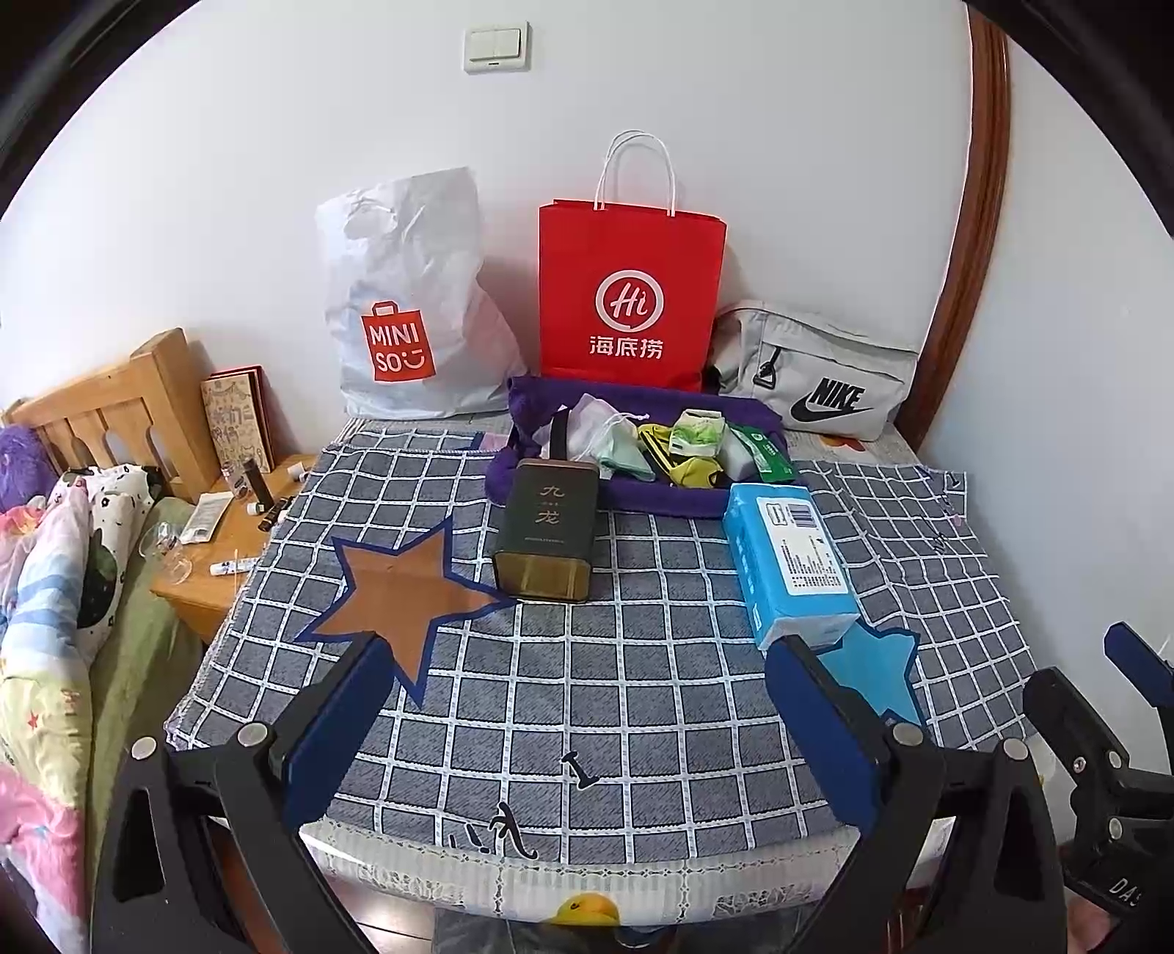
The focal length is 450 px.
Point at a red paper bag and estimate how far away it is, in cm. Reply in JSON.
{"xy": [632, 294], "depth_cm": 51.5}
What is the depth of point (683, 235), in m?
0.461
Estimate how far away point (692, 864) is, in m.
0.230
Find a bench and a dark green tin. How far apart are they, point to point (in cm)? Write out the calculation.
Bench: pixel (661, 874), depth: about 22.5 cm
Dark green tin: pixel (545, 529), depth: about 36.5 cm
Gap across the image: about 24.2 cm
Depth gap = 36.5 - 22.5 = 14.0 cm
Total distance = sqrt(gap across the image^2 + depth gap^2) = sqrt(24.2^2 + 14.0^2) = 28.0 cm
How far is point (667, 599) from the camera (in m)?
0.394
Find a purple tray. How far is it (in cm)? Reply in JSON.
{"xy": [661, 500], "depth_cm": 45.8}
